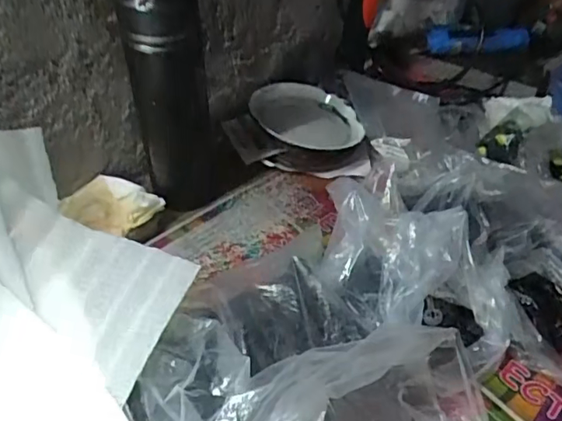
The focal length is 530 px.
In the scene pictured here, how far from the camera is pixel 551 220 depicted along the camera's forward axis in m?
0.494

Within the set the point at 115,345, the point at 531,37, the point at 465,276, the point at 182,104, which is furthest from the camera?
the point at 531,37

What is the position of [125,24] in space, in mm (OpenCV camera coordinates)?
(-127, -153, 447)

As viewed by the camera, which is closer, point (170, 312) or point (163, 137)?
point (170, 312)

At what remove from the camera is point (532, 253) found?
0.483 m

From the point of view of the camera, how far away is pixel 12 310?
0.404m

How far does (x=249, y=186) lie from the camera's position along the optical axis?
0.606 metres

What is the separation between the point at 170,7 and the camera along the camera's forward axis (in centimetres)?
54.3

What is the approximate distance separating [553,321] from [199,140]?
389 mm

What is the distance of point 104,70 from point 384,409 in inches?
15.74

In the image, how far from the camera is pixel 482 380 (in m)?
0.439

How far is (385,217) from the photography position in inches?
19.21

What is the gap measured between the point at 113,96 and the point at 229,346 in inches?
12.19

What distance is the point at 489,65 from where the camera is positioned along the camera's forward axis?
2.470 feet

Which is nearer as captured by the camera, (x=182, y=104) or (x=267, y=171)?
(x=182, y=104)

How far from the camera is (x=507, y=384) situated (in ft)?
1.455

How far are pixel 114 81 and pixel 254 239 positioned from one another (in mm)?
211

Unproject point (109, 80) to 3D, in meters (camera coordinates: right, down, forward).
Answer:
(-0.168, -0.129, 0.537)

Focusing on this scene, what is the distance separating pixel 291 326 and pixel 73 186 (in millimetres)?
293

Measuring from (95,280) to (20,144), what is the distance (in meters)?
0.146

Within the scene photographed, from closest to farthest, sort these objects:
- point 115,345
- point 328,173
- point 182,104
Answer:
point 115,345 < point 182,104 < point 328,173

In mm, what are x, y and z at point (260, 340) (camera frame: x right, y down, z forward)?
(-15, 96, 395)

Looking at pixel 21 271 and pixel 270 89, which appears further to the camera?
pixel 270 89
